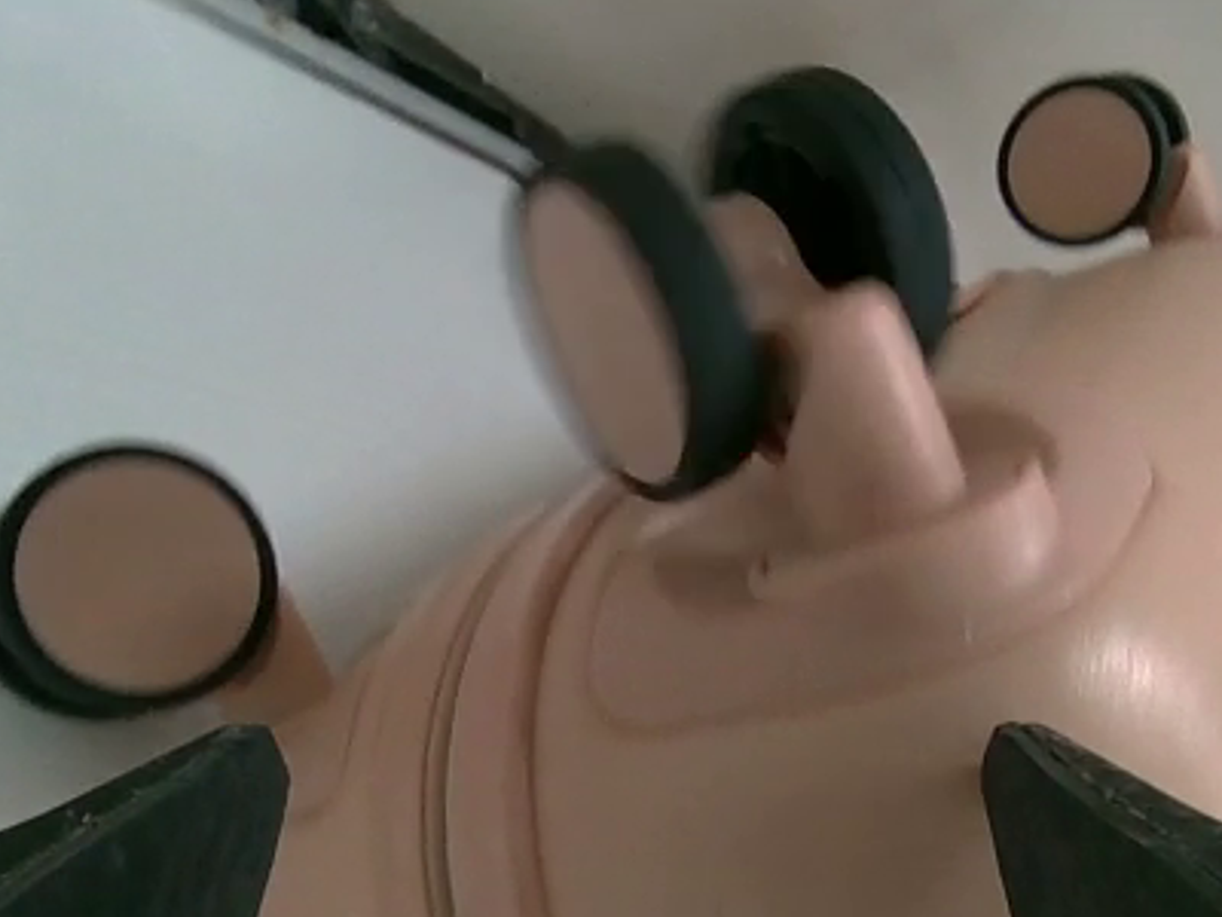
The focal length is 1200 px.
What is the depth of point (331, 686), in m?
0.265
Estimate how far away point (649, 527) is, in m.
0.198
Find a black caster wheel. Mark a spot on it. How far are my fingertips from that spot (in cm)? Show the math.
Where the fingertips would meet: at (627, 746), depth ~ 14.9 cm
Black caster wheel: at (120, 591), depth ~ 23.6 cm
Forward = object depth - fingertip depth = 23.6 - 14.9 = 8.7 cm
Right of the fingertips ~ -10.4 cm
Down from the fingertips ~ -2.1 cm
Distance = sqrt(forward**2 + right**2 + down**2) = sqrt(8.7**2 + (-10.4)**2 + (-2.1)**2) = 13.7 cm
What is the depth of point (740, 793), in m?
0.170
